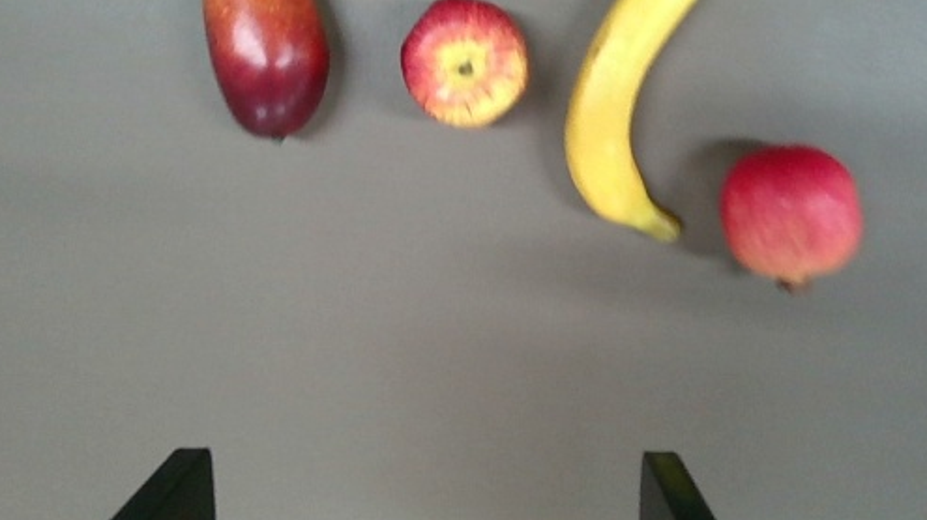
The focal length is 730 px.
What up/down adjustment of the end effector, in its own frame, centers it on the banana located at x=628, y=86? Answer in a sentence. In the gripper's frame, the vertical correction needed to align with the banana located at x=628, y=86 is 113 mm up.
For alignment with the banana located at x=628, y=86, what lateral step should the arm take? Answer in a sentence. My estimate is 98 mm right.
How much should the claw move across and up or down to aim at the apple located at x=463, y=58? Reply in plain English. 5 mm right and 126 mm up to line up with the apple located at x=463, y=58.
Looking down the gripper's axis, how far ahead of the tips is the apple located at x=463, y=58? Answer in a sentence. I'd say 235 mm.
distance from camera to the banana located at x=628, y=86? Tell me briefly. 412 mm.
